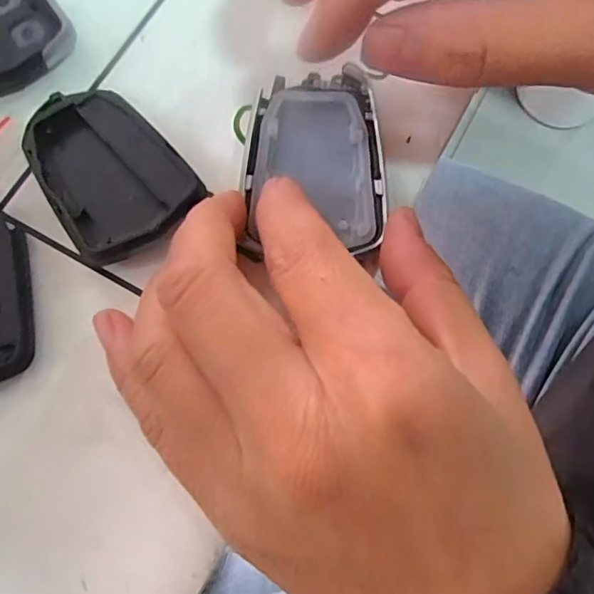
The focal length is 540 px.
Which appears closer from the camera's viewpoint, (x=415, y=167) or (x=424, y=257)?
(x=424, y=257)

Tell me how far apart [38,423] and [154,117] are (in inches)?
3.78

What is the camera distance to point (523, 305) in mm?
383

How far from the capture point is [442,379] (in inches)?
3.93

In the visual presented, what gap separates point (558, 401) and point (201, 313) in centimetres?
23.9

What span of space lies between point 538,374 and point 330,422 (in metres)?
0.302

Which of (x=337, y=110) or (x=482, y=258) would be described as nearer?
(x=337, y=110)

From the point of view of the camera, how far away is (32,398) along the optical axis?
144 mm

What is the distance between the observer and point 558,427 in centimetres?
26.5

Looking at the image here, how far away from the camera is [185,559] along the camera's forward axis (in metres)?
0.136

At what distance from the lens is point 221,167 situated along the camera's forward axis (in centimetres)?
16.5

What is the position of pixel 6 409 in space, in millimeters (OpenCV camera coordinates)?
(-77, 30, 143)

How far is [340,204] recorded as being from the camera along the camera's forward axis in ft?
0.522

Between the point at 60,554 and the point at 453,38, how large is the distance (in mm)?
156

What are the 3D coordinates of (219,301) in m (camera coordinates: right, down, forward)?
(-0.016, 0.001, 0.110)

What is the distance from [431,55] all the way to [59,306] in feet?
0.383

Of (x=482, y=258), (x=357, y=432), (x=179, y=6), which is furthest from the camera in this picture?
(x=482, y=258)

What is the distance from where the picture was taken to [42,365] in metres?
0.146

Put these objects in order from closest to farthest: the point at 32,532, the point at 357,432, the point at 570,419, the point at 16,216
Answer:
the point at 357,432, the point at 32,532, the point at 16,216, the point at 570,419

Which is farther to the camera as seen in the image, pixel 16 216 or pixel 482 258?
pixel 482 258

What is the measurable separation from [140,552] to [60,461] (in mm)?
31

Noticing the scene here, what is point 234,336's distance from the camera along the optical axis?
0.107 m

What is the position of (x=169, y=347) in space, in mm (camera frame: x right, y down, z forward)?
(-27, 11, 113)
